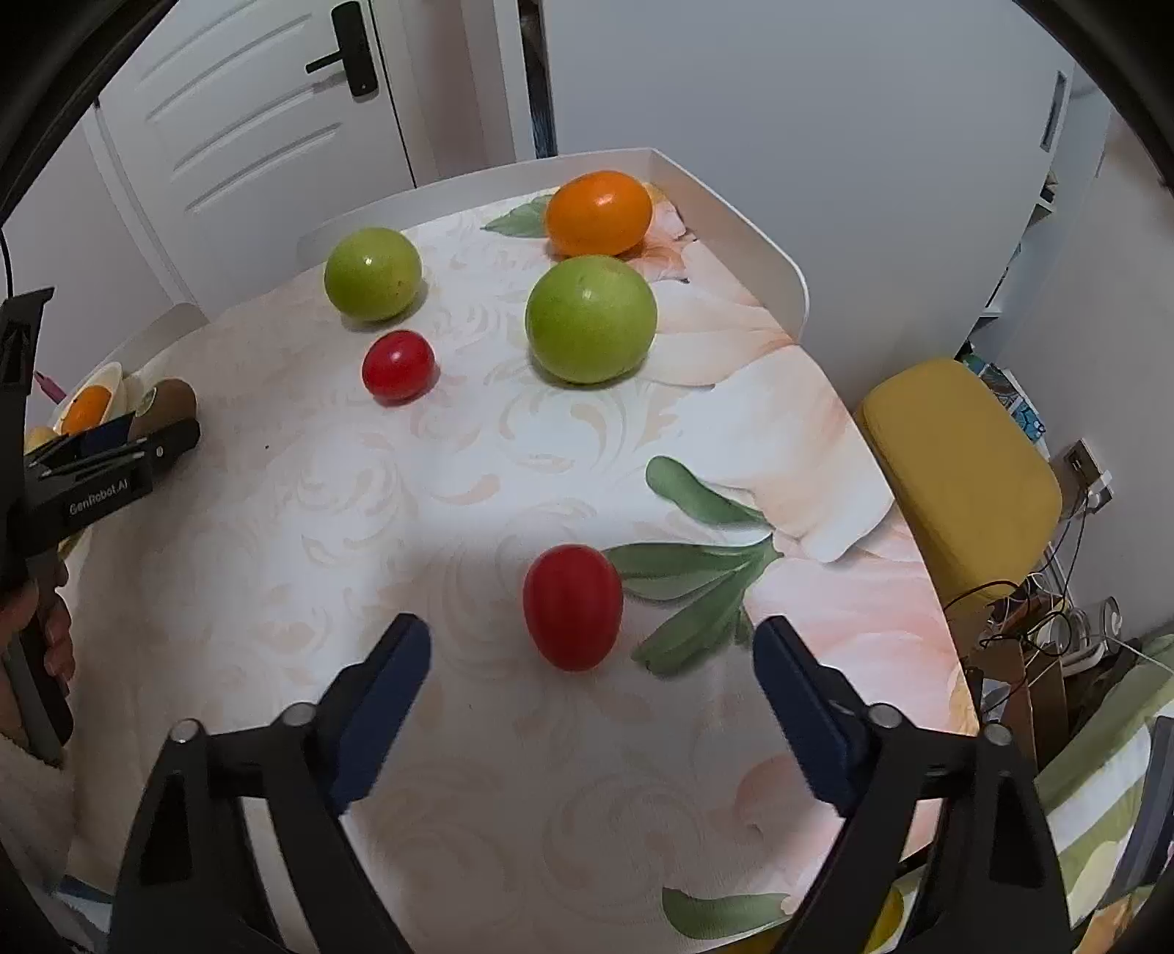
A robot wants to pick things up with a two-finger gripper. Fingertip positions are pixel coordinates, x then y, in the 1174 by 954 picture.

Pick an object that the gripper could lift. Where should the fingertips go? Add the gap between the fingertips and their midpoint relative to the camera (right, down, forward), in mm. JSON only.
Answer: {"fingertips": [[482, 350], [699, 336]], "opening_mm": 88, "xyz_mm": [1, -64, 172]}

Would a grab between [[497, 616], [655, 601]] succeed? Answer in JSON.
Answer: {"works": true}

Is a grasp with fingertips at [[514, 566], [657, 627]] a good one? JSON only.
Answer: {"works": true}

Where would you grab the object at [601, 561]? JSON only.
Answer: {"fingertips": [[495, 622], [658, 610]]}

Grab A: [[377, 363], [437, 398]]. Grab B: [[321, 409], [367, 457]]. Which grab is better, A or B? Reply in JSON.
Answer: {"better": "A", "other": "misses"}

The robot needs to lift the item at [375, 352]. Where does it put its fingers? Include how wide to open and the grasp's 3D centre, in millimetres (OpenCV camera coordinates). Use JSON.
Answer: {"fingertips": [[351, 438], [456, 329]], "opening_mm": 71, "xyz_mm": [-80, -53, 180]}

